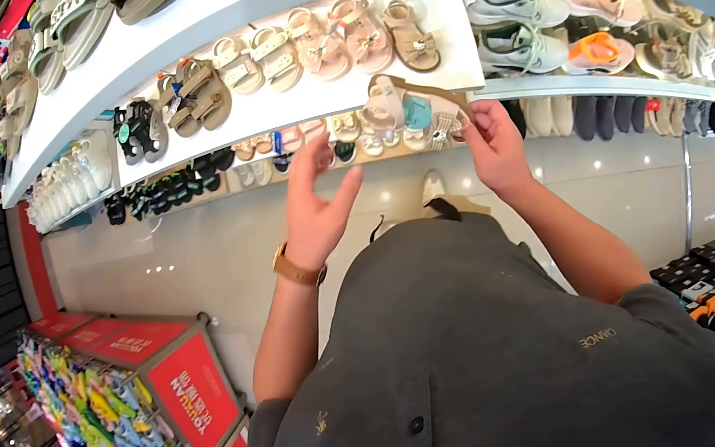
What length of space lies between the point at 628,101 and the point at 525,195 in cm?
113.6

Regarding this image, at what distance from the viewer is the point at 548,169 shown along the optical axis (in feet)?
3.96

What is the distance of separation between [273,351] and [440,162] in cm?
130.1

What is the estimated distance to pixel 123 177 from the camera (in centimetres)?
69.9

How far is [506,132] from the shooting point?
0.34 m

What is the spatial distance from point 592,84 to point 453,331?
837 mm

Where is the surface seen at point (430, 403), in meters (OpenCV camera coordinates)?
(0.044, 0.117, 0.169)

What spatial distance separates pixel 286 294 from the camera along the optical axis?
35.6 centimetres

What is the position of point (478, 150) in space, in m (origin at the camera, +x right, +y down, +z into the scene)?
(0.153, -0.094, 0.363)

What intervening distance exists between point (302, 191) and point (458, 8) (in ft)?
1.59

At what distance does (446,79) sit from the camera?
1.683ft

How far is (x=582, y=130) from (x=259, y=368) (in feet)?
4.22

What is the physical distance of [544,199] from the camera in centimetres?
34.5

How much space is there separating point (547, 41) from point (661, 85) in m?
0.49

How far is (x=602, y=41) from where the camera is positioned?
483 mm

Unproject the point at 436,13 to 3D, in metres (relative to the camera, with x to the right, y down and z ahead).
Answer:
(0.147, -0.417, 0.488)

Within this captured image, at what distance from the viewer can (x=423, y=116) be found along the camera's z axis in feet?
1.30

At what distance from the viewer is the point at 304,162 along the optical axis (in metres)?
0.36
